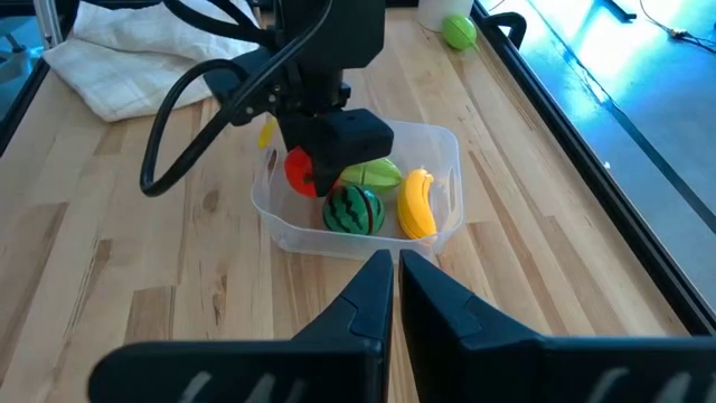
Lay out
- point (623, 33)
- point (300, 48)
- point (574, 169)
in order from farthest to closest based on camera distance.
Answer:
point (623, 33) → point (574, 169) → point (300, 48)

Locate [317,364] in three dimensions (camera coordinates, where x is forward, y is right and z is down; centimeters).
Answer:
(3.6, -0.5, 1.6)

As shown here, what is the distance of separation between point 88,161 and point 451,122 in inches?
19.12

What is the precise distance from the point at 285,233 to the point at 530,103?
17.97 inches

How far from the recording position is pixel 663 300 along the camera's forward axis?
1.266ft

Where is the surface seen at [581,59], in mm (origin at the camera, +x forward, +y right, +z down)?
(2718, 1622, -1073)

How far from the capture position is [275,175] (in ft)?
1.347

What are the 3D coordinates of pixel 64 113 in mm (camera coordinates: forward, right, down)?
(495, -414, -122)

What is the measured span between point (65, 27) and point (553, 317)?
857 mm

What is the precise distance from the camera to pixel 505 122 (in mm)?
553

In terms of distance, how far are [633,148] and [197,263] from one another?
2532mm

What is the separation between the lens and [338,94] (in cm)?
30.7

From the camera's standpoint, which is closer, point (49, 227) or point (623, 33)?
point (49, 227)

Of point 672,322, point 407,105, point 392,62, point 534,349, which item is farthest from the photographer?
point 392,62

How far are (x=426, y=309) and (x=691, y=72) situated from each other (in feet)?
12.144

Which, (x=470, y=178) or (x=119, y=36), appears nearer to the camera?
(x=470, y=178)

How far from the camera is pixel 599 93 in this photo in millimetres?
2463

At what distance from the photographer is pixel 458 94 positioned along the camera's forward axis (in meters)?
0.590

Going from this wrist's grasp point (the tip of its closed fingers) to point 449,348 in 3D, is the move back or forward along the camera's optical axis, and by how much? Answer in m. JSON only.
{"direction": "back", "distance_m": 0.047}

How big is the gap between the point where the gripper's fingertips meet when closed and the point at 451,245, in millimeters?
315

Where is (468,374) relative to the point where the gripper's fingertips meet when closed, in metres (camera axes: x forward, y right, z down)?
(-0.055, 0.005, 0.007)

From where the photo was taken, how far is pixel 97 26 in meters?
0.584

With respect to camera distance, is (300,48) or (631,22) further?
(631,22)

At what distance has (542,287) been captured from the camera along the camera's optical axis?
386mm

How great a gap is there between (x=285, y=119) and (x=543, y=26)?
344.3 cm

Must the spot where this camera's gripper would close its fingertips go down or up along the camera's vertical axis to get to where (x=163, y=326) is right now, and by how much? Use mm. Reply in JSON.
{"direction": "down", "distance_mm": 96}

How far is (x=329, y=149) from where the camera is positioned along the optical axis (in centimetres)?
28.5
